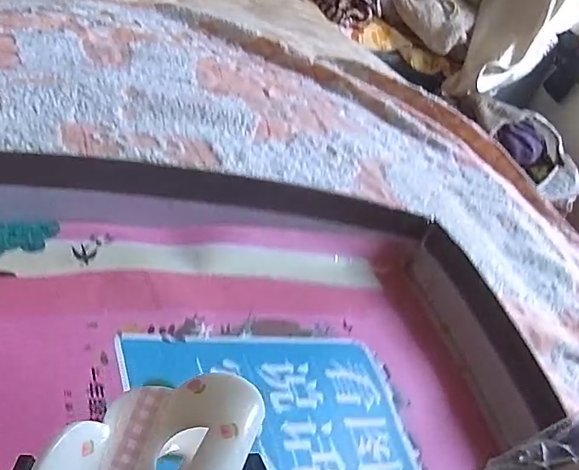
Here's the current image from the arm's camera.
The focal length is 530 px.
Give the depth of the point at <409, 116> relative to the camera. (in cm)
63.1 centimeters.
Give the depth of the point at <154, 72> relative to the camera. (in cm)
45.6 centimeters.
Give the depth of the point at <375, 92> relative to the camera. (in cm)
65.2 centimeters.
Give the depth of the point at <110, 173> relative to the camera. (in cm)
23.5 centimeters.
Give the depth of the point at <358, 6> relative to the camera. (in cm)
150.2 centimeters.
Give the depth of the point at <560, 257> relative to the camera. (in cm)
50.6 centimeters.
